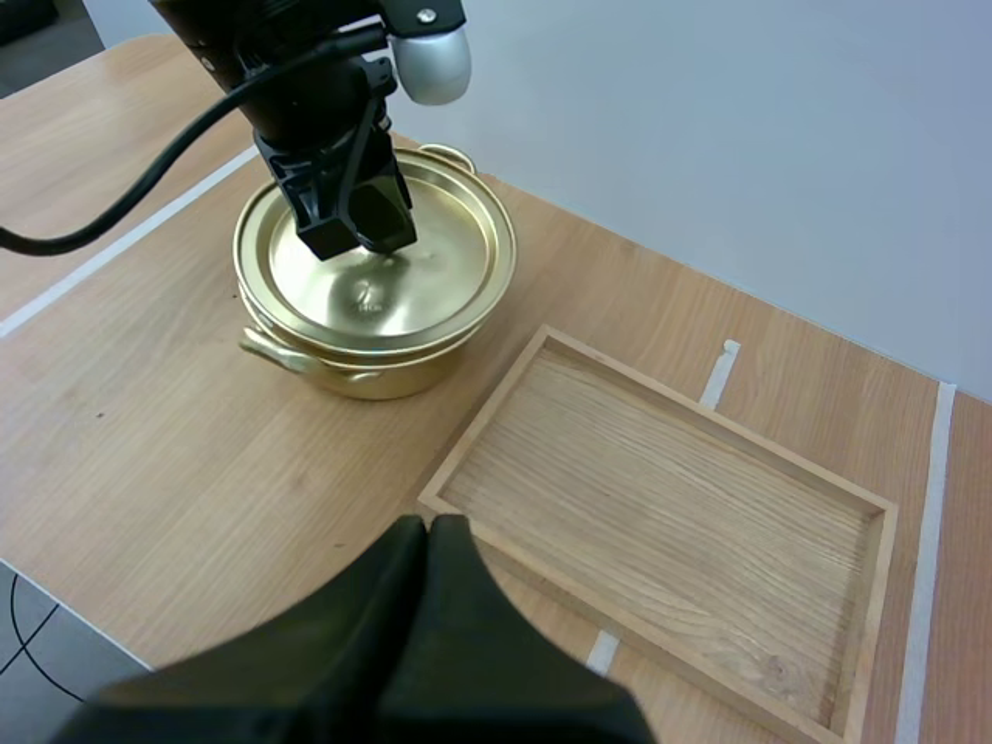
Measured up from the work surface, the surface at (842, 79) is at 17.9 cm.
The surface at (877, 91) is 18.0 cm above the work surface.
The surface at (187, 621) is 0.0 cm above the work surface.
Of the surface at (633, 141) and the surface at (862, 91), the surface at (633, 141) is lower.
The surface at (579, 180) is 3.4 cm above the work surface.
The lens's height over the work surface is 35.2 cm.
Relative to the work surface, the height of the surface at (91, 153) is 0.0 cm.
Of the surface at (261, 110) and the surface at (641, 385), the surface at (641, 385) is lower.
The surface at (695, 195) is 6.5 cm above the work surface.
